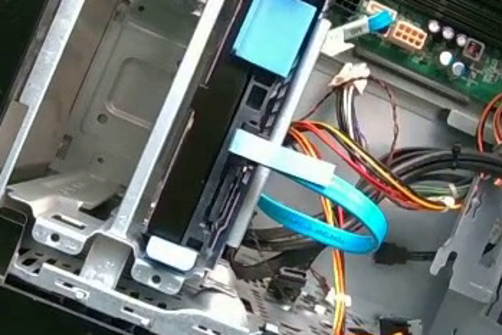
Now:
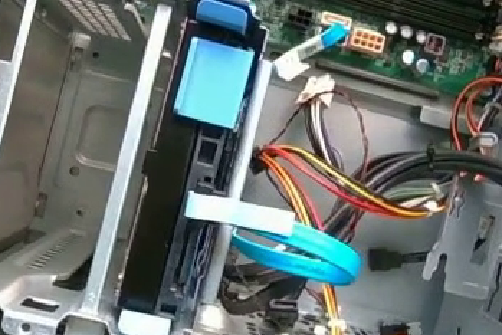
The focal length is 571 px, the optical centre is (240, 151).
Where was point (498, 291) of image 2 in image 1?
[498, 300]
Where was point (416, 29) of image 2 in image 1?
[457, 32]
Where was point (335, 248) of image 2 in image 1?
[368, 207]
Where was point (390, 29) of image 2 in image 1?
[433, 27]
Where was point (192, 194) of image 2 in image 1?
[239, 131]
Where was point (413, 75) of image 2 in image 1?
[447, 77]
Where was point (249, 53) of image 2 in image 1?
[312, 8]
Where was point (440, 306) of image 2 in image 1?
[438, 308]
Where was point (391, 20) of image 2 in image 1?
[435, 20]
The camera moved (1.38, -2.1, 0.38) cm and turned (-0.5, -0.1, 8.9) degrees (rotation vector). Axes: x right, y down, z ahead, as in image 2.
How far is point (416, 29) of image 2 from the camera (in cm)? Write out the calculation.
Same point in image 1: (457, 32)
Lens distortion: small
With the camera's turn undone = (457, 32) rotated by (0.5, 0.1, -8.9) degrees = (437, -6)
Shift in y = -6 - 29 = -35 px
Pixels from centre = -6 - 151 = -157 px
Depth = (focal length * move down - pixels from centre * move ahead) / shift = (571 * (-2.1) - (-157) * 0.38) / (-35) = (-1199.1 - (-59.66)) / (-35) = -1139.44 / (-35) = 32.6 cm
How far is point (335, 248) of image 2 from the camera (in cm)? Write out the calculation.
Same point in image 1: (368, 207)
Lens distortion: small
With the camera's turn undone = (368, 207) rotated by (0.5, 0.1, -8.9) degrees = (376, 181)
Shift in y = 181 - 248 = -67 px
Pixels from centre = 181 - 151 = 30 px
Depth = (focal length * move down - pixels from centre * move ahead) / shift = (571 * (-2.1) - 30 * 0.38) / (-67) = (-1199.1 - 11.4) / (-67) = -1210.5 / (-67) = 18.1 cm
